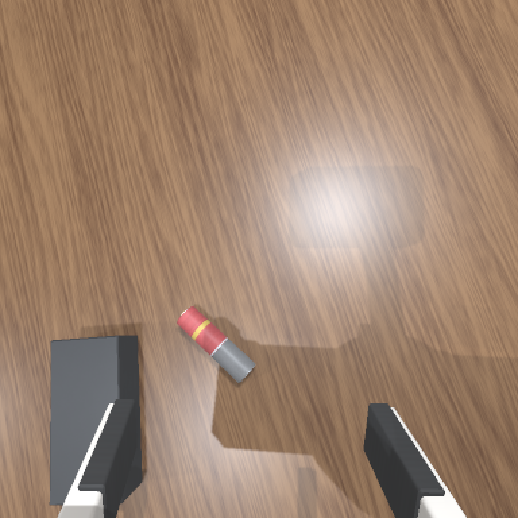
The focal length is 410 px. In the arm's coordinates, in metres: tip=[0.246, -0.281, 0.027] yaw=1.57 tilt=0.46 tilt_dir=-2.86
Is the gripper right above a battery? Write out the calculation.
Battery: at (216, 344)
Going straight down, the gripper lands at: (263, 383)
Offset right in the image: about -0.025 m
Offset up in the image: about 0.023 m
Image right, in the arm's axes = (cos(yaw), sin(yaw)) = (cos(1.57), sin(1.57)) = (0.001, 1.000)
Image up, in the arm's axes = (-sin(yaw), cos(yaw)) = (-1.000, 0.001)
Move = offset right * image right + offset up * image up = -0.025 * (0.001, 1.000) + 0.023 * (-1.000, 0.001) = (-0.023, -0.025) m
Target = tip + move = (0.246, -0.281) + (-0.023, -0.025) = (0.223, -0.306) m
Distance to move = sqrt((-0.023)^2 + (-0.025)^2) = 0.034 m
Lined up (within 0.02 m)? 0.034 >= 0.02, so no
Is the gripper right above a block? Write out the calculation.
Block: at (85, 402)
Going straight down, the gripper lands at: (263, 383)
Offset right in the image: about -0.092 m
Offset up in the image: about -0.008 m
Image right, in the arm's axes = (cos(yaw), sin(yaw)) = (cos(1.57), sin(1.57)) = (0.001, 1.000)
Image up, in the arm's axes = (-sin(yaw), cos(yaw)) = (-1.000, 0.001)
Move = offset right * image right + offset up * image up = -0.092 * (0.001, 1.000) + (-0.008) * (-1.000, 0.001) = (0.008, -0.092) m
Target = tip + move = (0.246, -0.281) + (0.008, -0.092) = (0.254, -0.373) m
Distance to move = sqrt(0.008^2 + (-0.092)^2) = 0.092 m
Lined up (within 0.02 m)? 0.092 >= 0.02, so no
